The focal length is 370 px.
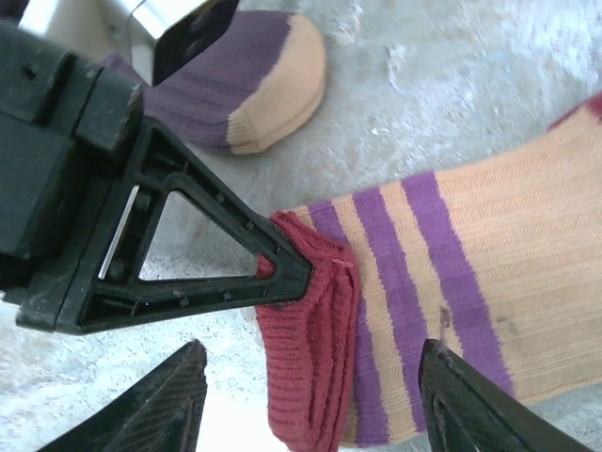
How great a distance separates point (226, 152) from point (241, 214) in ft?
0.263

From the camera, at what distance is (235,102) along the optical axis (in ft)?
0.615

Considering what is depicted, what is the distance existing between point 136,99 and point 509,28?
0.166m

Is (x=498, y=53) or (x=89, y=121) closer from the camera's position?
(x=89, y=121)

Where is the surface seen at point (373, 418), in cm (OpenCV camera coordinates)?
(2.6, 7.1, 13.5)

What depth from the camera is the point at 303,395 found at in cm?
12.8

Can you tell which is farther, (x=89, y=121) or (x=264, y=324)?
(x=264, y=324)

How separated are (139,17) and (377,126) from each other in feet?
0.350

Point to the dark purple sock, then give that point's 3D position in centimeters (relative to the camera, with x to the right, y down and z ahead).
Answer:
(263,85), at (-1.8, -6.3, 16.5)

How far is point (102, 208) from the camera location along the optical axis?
0.099 metres

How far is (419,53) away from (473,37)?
0.024 m

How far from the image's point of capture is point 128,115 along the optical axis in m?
0.087

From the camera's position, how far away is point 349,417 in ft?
0.448

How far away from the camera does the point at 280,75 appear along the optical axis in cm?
16.4

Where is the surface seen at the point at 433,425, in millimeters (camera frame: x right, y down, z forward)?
(30, 46, 84)

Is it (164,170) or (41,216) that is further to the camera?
(164,170)

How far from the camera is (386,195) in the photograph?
0.525 feet

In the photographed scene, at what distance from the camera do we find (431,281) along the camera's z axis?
0.144 metres
